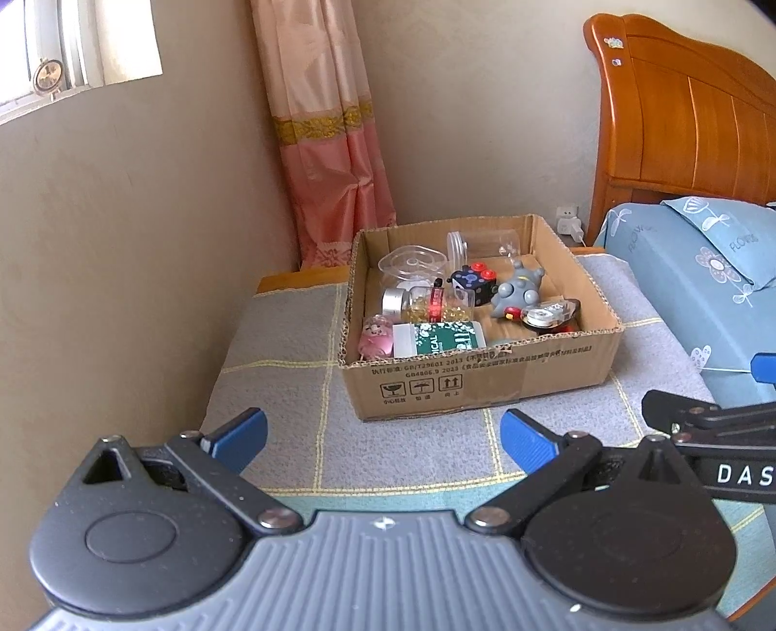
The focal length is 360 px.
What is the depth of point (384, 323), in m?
0.357
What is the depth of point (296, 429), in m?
0.328
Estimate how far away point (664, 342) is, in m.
0.344
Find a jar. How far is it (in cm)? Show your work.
Pixel: (437, 303)
Endpoints: (382, 302), (474, 298)
Size in pixels = sqrt((474 - 382)^2 + (302 - 298)^2) = 92 px
Real size: about 9.3 cm
Distance from the camera = focal length * real size / size in pixels = 360 * 9.3 / 92 = 36.4 cm
